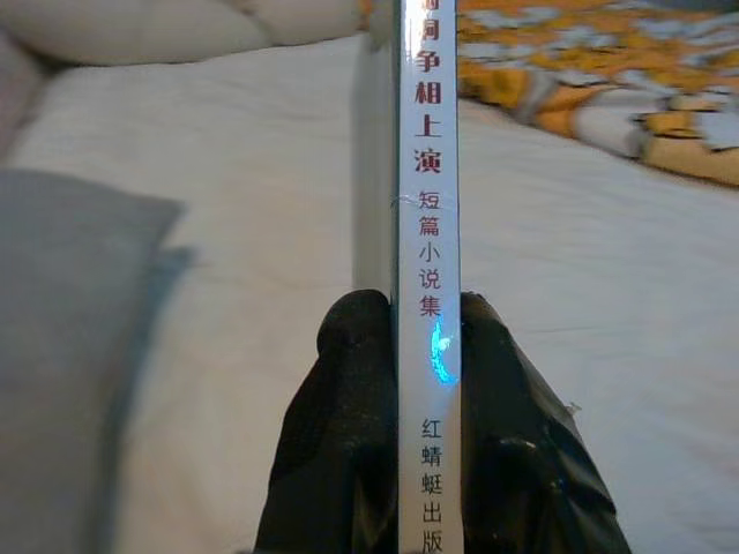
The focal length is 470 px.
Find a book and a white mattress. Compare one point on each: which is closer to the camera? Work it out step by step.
Book: at (430, 174), depth ≈ 7.9 cm
White mattress: at (253, 208), depth ≈ 54.2 cm
Depths: 7.9 < 54.2
Closer: book
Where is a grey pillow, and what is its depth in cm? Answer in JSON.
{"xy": [71, 345], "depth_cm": 25.5}
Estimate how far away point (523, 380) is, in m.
0.07
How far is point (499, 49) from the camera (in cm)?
102.0
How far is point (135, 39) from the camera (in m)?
0.96
